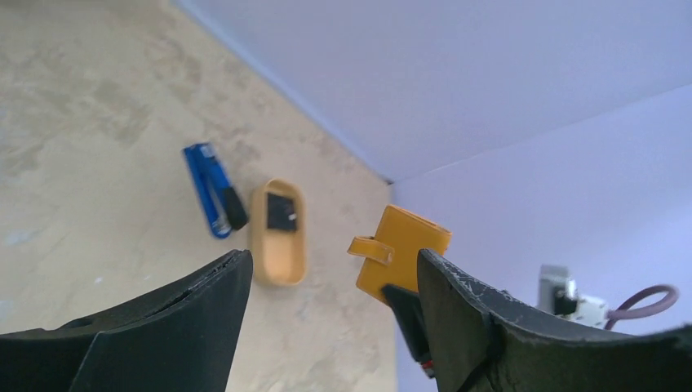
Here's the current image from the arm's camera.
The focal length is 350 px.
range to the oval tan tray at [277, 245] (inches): 25.3
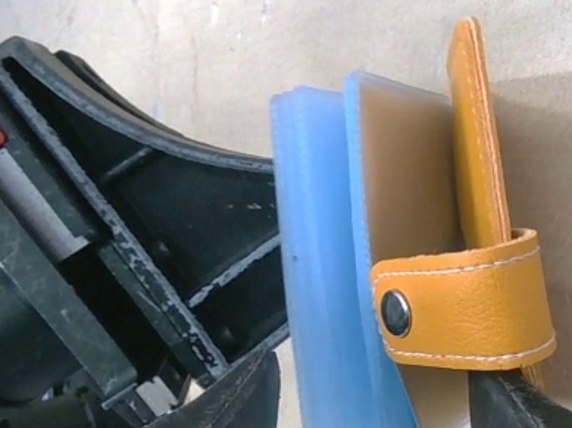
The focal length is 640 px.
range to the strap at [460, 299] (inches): 4.5
